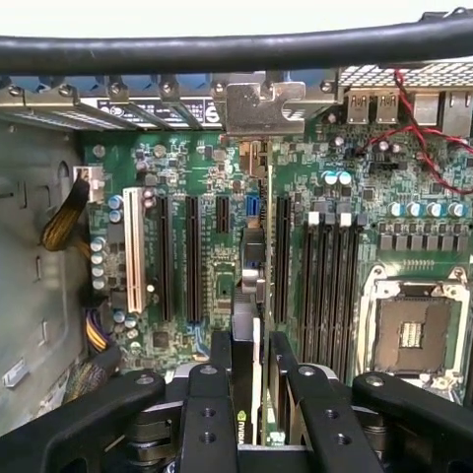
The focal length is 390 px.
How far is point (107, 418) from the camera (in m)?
0.09
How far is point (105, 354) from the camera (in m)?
0.23
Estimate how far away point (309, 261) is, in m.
0.27
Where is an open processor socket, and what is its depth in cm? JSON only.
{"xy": [418, 335], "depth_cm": 27.7}
